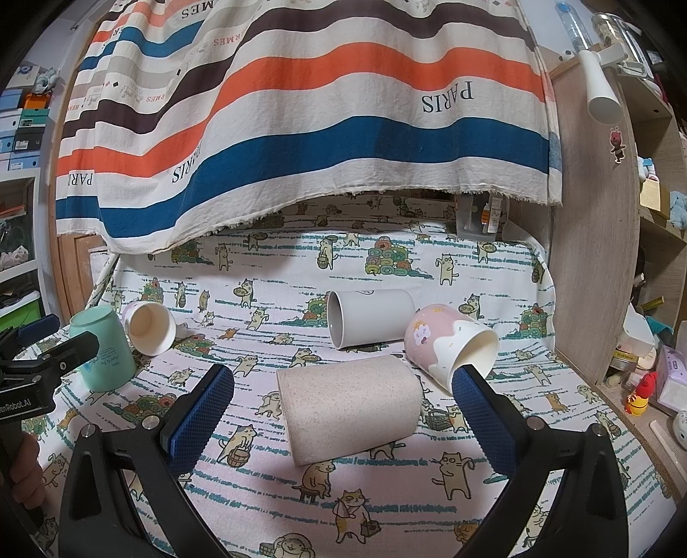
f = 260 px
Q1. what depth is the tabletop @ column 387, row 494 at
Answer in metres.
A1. 0.147 m.

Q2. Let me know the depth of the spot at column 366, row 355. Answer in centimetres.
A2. 34.5 cm.

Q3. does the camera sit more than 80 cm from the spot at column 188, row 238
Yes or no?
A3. No.

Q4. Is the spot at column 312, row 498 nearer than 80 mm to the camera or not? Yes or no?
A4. No.

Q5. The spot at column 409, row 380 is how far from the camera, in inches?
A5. 7.4 in.

